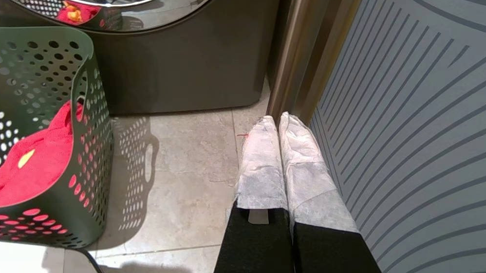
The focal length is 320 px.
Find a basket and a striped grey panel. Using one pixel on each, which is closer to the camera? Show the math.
Basket: at (11, 58), depth ≈ 64.4 cm
Striped grey panel: at (449, 132), depth ≈ 20.9 cm
Depths: 20.9 < 64.4
Answer: striped grey panel
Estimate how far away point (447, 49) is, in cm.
20.4
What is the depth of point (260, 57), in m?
0.782
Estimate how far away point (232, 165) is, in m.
0.833
